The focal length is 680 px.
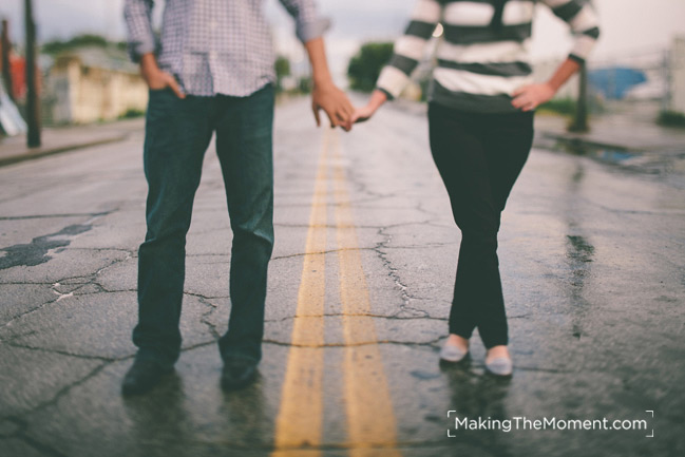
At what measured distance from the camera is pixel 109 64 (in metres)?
32.4

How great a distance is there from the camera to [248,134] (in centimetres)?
271

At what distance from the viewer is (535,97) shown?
273 cm

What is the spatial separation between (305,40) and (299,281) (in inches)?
79.6

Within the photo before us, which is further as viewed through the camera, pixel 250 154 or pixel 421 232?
pixel 421 232

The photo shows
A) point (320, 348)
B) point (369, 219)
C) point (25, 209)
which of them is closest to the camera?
point (320, 348)

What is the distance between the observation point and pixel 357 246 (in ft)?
17.5

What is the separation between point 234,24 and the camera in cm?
262

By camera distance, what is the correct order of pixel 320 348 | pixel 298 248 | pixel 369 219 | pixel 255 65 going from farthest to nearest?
pixel 369 219 > pixel 298 248 > pixel 320 348 > pixel 255 65

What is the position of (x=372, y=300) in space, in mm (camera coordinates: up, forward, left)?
(-415, 3943, -171)

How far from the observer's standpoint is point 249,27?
2.66 m

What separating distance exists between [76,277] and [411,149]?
1075 centimetres

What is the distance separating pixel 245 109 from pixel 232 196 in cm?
36

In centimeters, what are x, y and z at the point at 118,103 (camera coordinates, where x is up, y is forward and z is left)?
(593, 3250, 1066)

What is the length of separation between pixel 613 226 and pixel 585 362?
356cm

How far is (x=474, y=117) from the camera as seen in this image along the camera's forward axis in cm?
278

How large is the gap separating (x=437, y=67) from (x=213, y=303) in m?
1.93

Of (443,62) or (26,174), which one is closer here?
(443,62)

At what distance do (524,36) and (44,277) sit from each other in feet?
11.7

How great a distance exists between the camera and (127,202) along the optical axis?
7926mm

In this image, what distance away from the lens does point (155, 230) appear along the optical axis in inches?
109

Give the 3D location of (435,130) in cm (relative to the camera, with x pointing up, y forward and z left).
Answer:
(41, 286, -39)

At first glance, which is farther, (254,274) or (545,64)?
(545,64)
